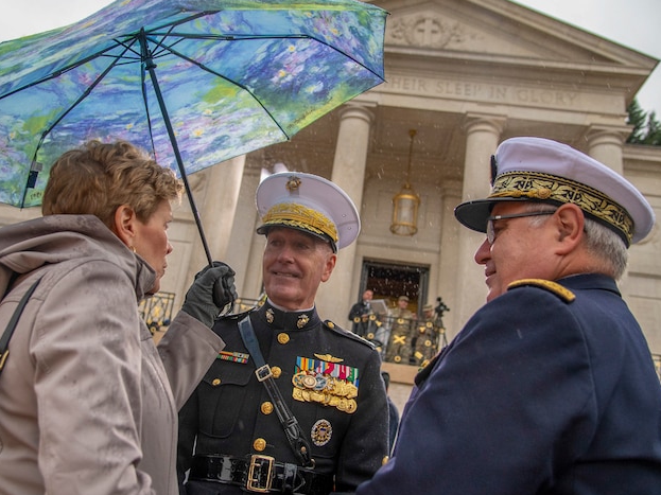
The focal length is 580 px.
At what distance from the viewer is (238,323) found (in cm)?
293

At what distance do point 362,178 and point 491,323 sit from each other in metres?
13.7

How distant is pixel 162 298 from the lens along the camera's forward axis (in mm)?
16397

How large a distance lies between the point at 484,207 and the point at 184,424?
5.37ft

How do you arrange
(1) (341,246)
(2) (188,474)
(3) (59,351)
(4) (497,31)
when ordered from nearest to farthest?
(3) (59,351) < (2) (188,474) < (1) (341,246) < (4) (497,31)

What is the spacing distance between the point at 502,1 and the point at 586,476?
59.6ft

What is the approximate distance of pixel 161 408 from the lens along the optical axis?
1.75 metres

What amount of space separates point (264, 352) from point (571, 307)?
1.73 m

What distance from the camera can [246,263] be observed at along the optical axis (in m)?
18.2

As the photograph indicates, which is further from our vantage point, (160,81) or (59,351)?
(160,81)

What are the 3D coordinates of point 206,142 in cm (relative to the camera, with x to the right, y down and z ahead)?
(-66, -56, 305)

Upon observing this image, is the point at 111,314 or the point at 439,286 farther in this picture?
the point at 439,286

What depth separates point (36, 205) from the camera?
9.42 feet

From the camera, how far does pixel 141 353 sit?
1.68 meters

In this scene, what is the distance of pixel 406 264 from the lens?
733 inches

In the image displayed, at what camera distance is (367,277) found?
64.3ft

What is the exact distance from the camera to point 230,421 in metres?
2.57

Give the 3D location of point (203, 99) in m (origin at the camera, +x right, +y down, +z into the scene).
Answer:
(-0.66, -0.77, 2.96)

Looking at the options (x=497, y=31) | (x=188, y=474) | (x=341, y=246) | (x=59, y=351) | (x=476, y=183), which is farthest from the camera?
(x=497, y=31)

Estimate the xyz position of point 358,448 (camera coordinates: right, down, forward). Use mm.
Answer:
(121, 897, 2561)

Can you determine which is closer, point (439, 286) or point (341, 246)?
point (341, 246)

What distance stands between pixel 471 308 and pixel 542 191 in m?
11.8

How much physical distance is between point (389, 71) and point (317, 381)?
15223mm
